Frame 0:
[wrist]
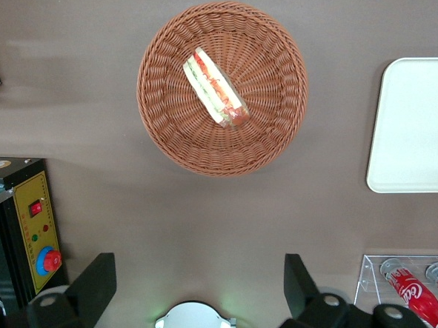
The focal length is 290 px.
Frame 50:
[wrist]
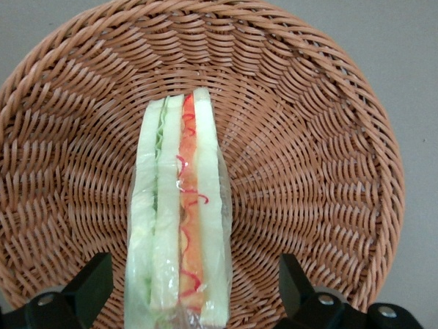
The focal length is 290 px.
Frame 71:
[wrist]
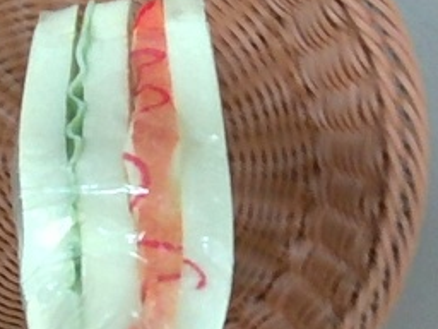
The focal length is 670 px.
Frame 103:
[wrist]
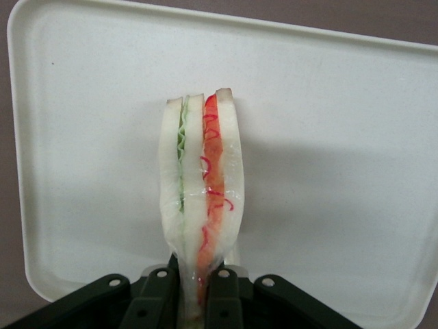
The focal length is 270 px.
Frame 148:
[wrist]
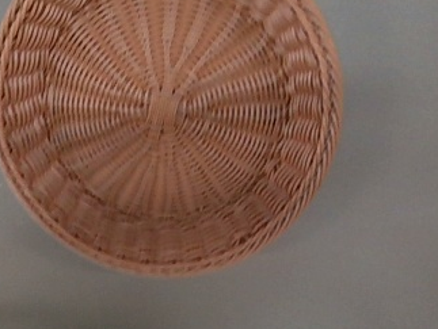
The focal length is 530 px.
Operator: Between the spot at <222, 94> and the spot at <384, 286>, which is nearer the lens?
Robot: the spot at <222, 94>
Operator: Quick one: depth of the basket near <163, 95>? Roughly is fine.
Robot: 48 cm
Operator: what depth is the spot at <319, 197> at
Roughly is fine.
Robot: 52 cm
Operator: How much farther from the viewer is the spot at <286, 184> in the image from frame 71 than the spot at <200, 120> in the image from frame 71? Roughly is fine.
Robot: 15 cm
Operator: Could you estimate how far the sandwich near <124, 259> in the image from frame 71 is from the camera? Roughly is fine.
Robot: 14 cm
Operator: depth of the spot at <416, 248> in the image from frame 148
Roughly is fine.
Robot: 54 cm
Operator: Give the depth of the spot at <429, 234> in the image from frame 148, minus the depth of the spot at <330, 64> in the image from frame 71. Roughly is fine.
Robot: 27 cm
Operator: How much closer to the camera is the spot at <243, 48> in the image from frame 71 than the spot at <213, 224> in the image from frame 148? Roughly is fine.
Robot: 21 cm
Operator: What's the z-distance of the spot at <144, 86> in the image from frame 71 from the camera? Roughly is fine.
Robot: 16 cm
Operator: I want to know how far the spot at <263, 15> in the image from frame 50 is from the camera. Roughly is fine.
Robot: 17 cm
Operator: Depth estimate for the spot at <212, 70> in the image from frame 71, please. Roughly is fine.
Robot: 16 cm
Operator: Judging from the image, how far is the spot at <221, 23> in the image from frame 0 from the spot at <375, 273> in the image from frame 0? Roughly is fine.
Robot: 64 cm
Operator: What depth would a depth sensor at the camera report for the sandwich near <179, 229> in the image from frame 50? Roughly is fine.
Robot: 14 cm
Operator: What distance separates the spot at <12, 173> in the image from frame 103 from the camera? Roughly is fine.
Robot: 23 cm
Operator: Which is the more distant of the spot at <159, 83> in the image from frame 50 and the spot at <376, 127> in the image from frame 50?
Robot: the spot at <159, 83> in the image from frame 50
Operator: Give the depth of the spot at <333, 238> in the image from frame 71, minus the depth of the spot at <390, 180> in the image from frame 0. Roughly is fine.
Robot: -29 cm
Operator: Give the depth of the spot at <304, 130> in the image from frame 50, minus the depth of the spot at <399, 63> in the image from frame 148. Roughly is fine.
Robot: -26 cm
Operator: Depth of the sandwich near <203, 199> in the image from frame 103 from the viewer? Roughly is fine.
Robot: 14 cm
